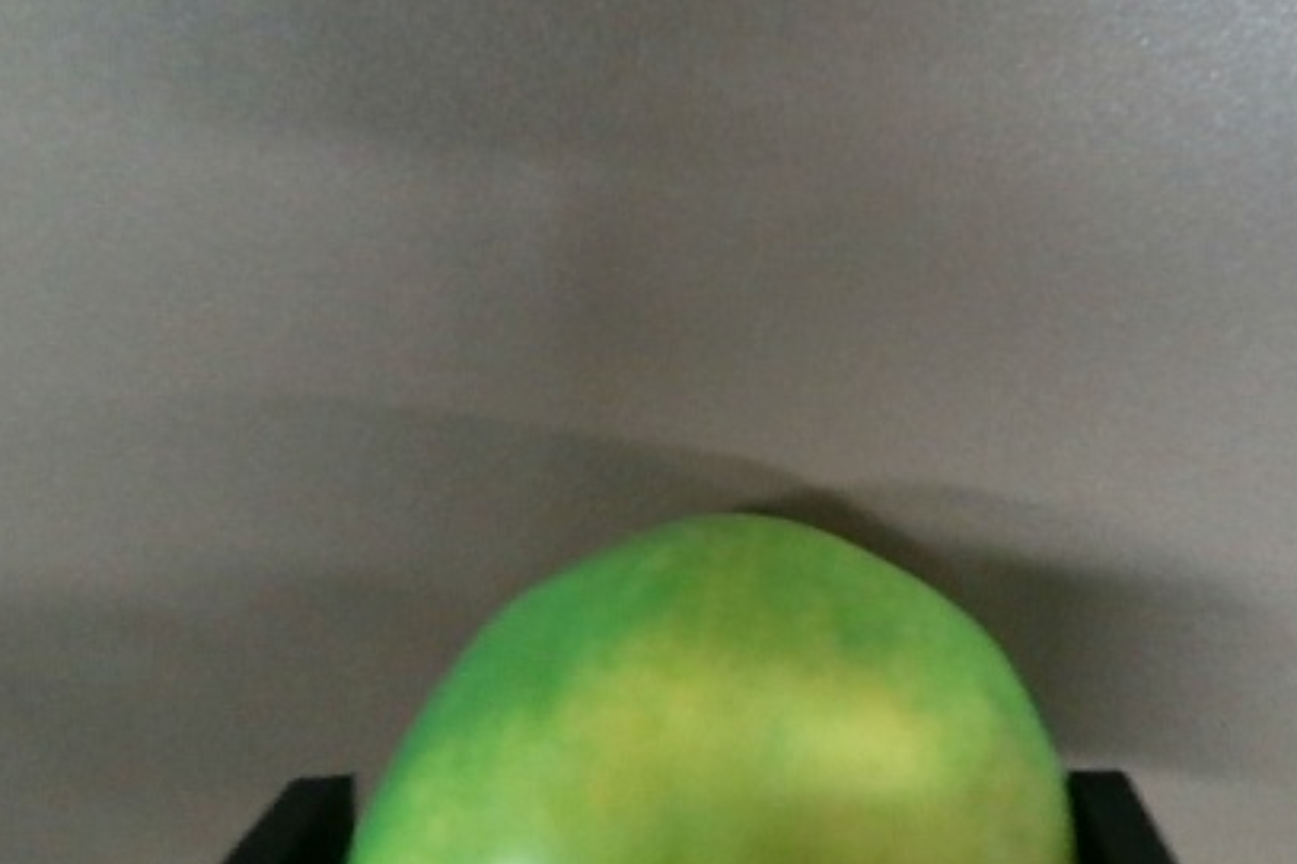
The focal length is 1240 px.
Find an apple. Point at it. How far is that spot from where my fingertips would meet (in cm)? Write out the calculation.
Where the fingertips would meet: at (710, 798), depth ≈ 16.4 cm
Apple: at (715, 840), depth ≈ 10.8 cm
Forward = object depth - fingertip depth = 10.8 - 16.4 = -5.6 cm
Right of the fingertips ≈ 0.4 cm
Down from the fingertips ≈ -1.7 cm
Straight-line distance = √(forward² + right² + down²) = √((-5.6)² + 0.4² + (-1.7)²) = 5.9 cm
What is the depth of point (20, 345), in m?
0.167
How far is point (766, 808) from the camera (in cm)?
10.9
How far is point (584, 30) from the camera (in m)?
0.146
